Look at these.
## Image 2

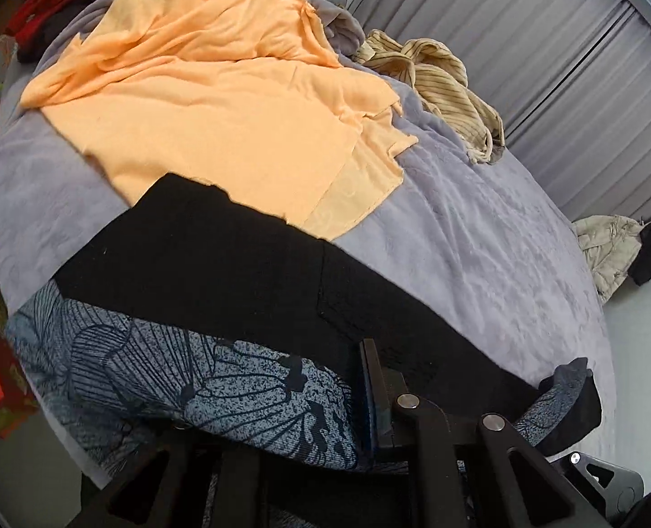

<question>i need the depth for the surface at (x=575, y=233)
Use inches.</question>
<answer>42 in</answer>
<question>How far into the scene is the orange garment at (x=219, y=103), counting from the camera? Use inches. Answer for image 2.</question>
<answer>11 in</answer>
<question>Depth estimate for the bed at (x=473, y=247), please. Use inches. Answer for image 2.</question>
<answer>15 in</answer>
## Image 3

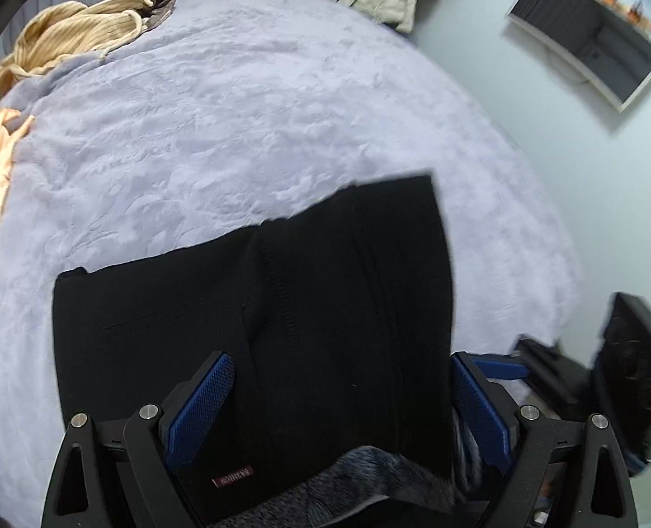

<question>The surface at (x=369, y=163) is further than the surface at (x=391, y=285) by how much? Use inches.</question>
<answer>7 in</answer>
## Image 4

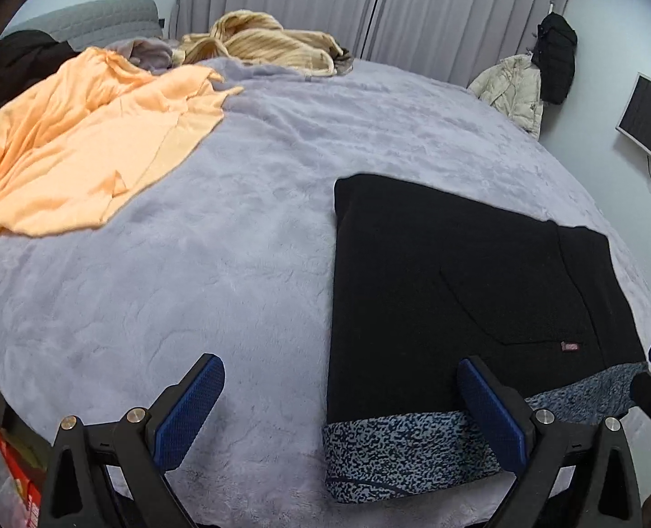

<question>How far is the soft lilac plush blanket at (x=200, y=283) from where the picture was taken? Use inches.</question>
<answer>7 in</answer>
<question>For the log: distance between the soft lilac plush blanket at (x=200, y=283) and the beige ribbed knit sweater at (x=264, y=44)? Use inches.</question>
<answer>35 in</answer>
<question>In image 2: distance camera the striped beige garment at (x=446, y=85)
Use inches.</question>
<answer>25 in</answer>
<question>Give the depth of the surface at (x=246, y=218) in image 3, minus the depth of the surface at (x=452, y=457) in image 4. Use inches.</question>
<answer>6 in</answer>
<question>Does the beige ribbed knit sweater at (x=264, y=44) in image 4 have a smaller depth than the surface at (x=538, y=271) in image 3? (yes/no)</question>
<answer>no</answer>
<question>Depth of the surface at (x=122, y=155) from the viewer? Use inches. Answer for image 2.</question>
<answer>7 in</answer>
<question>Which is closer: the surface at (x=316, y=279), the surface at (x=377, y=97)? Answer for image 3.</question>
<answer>the surface at (x=316, y=279)</answer>
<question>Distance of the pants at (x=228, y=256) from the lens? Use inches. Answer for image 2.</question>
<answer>6 in</answer>
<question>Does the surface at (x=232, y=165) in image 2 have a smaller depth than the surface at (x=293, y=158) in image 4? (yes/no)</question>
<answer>yes</answer>
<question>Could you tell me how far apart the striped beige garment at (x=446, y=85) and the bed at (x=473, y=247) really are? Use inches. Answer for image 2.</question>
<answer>23 in</answer>
